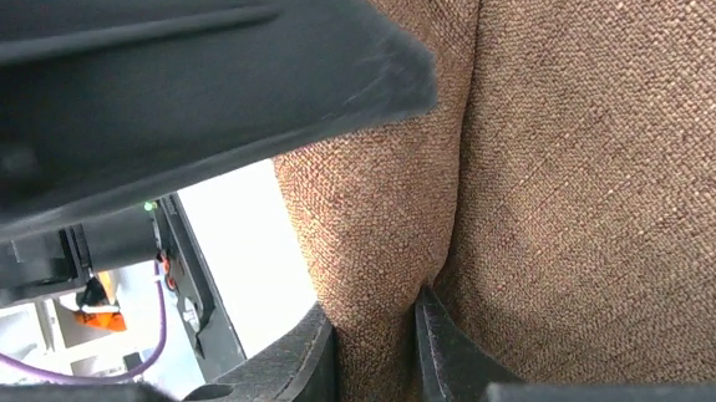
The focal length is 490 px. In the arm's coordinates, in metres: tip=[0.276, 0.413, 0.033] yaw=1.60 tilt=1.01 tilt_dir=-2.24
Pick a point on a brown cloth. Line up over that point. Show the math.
Brown cloth: at (590, 198)
Spot straight below the gripper: (407, 288)
Gap right in the picture: about 0.059 m
Gap up in the picture: about 0.039 m
Picture right, in the arm's axes = (cos(yaw), sin(yaw)) = (cos(1.60), sin(1.60)) = (-0.029, 1.000)
Picture up, in the arm's axes = (-sin(yaw), cos(yaw)) = (-1.000, -0.029)
Move = gap right * picture right + gap up * picture up = 0.059 * (-0.029, 1.000) + 0.039 * (-1.000, -0.029) = (-0.041, 0.058) m
Target = tip + move = (0.276, 0.413) + (-0.041, 0.058) = (0.235, 0.471) m
Length of the move = sqrt((-0.041)^2 + 0.058^2) = 0.071 m
Lined up before moving (within 0.02 m)? 0.071 >= 0.02, so no
